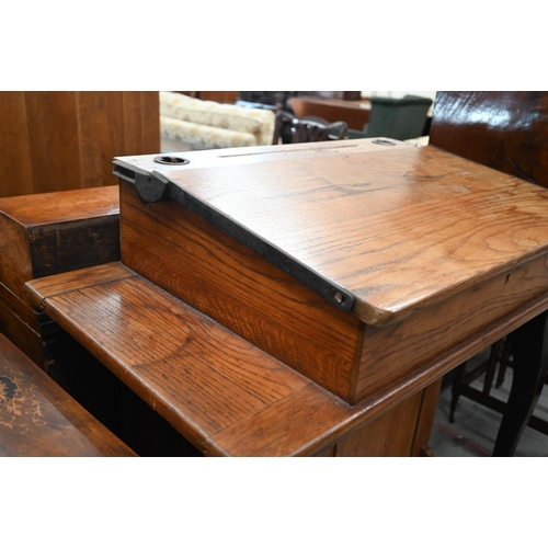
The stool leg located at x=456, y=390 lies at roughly 4.4 meters from the camera.
